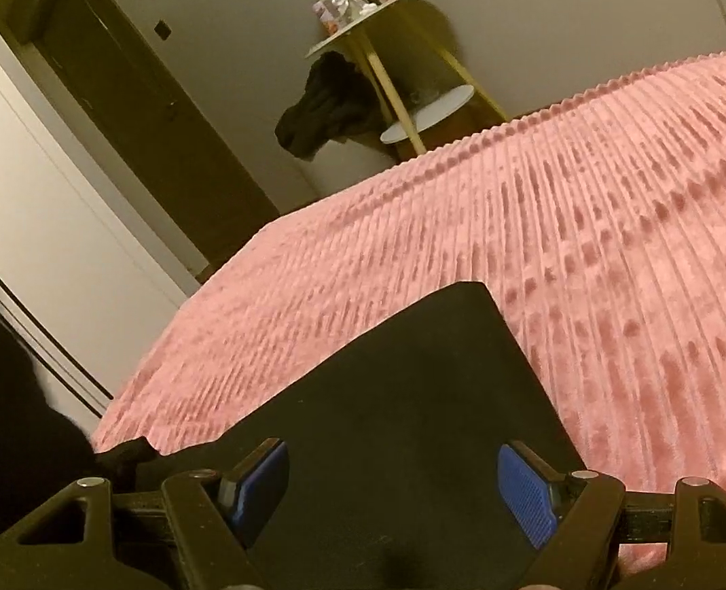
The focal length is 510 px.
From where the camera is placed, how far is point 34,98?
1.281 meters

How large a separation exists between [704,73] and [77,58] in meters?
3.410

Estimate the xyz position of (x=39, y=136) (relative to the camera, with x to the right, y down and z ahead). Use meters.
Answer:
(-0.990, -0.496, 1.281)

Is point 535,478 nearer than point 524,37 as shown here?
Yes

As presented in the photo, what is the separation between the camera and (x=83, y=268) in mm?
1348

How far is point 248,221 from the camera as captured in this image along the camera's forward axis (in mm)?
2938

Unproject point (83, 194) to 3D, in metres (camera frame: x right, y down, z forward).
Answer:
(-0.856, -0.317, 1.381)

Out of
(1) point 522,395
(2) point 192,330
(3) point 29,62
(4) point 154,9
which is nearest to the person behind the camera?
(1) point 522,395

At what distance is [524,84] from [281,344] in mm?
1676

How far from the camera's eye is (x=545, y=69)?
164.3 cm

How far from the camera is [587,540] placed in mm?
65

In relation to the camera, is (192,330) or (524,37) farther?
(524,37)

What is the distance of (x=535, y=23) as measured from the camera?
154.7 centimetres

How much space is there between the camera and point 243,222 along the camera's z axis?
2.949 m

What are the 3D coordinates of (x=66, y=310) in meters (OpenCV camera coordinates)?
(-0.855, 0.032, 1.293)

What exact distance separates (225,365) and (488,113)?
1625mm

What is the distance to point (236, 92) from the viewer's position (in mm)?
2393

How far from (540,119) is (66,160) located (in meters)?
1.428

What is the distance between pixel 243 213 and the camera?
2907 mm

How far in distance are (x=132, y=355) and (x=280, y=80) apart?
1454mm

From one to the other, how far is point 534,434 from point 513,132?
13.68 inches

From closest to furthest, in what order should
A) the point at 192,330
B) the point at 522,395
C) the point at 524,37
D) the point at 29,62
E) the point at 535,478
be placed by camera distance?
1. the point at 535,478
2. the point at 522,395
3. the point at 192,330
4. the point at 524,37
5. the point at 29,62

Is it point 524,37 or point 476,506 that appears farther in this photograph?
point 524,37
